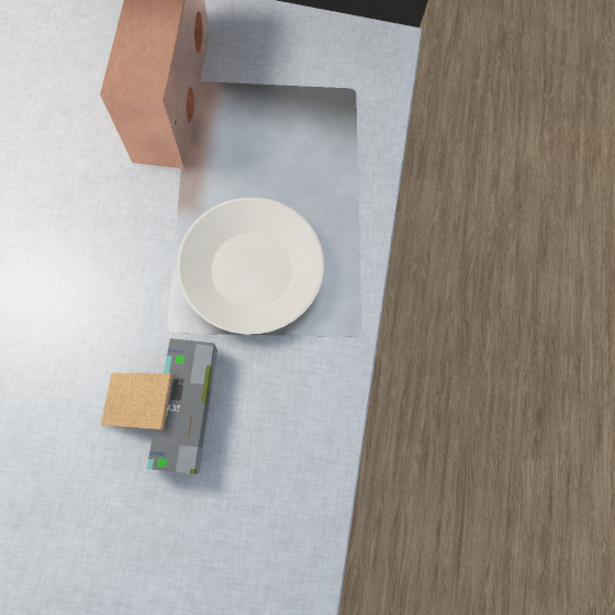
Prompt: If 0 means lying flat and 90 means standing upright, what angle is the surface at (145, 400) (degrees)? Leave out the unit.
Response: 30

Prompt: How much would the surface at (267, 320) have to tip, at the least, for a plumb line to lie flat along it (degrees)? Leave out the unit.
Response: 57

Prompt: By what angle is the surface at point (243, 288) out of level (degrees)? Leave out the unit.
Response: 0

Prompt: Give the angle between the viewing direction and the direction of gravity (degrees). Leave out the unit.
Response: 17

